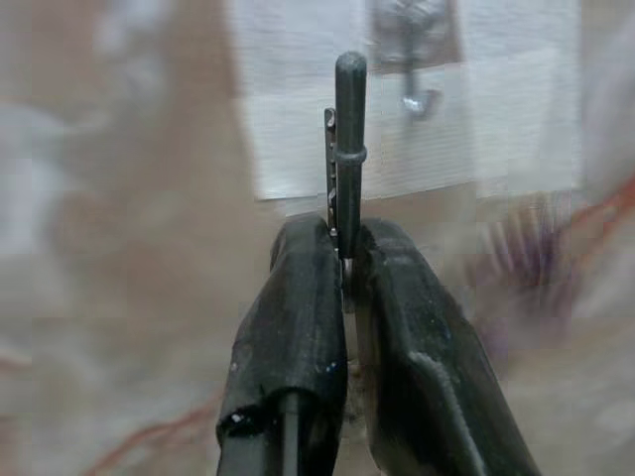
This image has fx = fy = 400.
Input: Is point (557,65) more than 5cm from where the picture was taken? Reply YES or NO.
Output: YES
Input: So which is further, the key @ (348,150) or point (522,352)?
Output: Point (522,352), I'd say.
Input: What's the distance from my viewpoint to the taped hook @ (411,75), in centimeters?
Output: 9.8cm or so.
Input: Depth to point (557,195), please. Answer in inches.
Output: Approximately 4.7in.
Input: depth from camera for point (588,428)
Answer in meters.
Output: Roughly 0.161m.
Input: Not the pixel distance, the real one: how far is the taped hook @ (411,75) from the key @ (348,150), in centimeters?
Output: Somewhere around 2.7cm.
